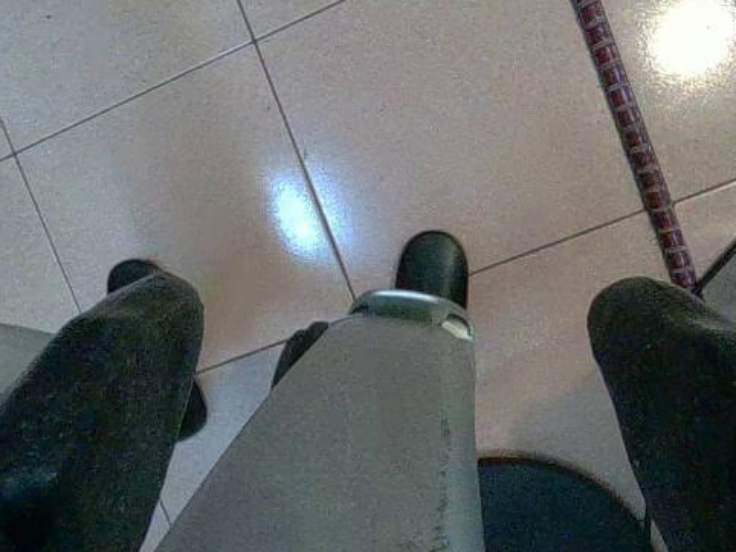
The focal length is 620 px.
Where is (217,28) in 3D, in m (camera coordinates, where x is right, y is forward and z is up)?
(-0.153, 0.616, 0.253)

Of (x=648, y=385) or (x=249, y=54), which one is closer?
(x=648, y=385)

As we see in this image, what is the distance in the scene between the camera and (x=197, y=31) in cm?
61.8

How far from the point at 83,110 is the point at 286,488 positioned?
62.3 cm

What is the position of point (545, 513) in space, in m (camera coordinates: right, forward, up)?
(0.179, 0.622, -0.239)

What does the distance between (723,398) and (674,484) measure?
0.055 ft

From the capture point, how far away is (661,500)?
83 millimetres

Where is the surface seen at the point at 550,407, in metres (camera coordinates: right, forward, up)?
(0.183, 0.622, -0.133)

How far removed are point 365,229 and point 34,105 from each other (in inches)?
15.14

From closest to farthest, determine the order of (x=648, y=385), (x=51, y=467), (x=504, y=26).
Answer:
(x=51, y=467) < (x=648, y=385) < (x=504, y=26)

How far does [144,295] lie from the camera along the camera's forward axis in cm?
9.4

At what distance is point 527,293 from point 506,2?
280 mm

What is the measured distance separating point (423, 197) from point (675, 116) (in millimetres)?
246

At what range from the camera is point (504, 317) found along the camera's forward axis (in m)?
0.62

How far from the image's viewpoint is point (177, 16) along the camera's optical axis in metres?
0.62

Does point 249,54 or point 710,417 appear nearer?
point 710,417

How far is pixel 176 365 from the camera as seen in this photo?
0.09 meters

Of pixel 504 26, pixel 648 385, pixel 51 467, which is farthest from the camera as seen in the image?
pixel 504 26

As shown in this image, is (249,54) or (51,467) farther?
(249,54)

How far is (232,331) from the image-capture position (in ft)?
2.15

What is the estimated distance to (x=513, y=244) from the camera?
1.996 ft

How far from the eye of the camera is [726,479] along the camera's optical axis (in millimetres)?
70

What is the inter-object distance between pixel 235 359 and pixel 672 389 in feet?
2.01
